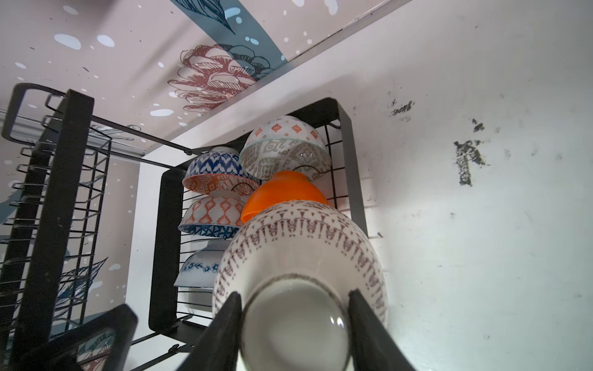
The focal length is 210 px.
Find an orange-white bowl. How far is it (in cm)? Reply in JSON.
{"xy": [215, 212], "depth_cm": 27.7}
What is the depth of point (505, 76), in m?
0.216
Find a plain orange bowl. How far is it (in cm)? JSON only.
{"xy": [286, 189], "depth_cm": 22.3}
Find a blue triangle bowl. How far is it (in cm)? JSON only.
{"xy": [218, 167], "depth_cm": 29.0}
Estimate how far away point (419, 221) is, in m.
0.238
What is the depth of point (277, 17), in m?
0.346
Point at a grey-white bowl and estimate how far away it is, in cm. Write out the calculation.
Location: (286, 151)
Endpoints: (242, 149), (325, 147)
Size in the image = sqrt((325 - 242)^2 + (149 - 147)^2) = 83 px
True size: about 9.8 cm
Distance = focal length * true size / size in the image = 210 * 9.8 / 83 = 24.8 cm
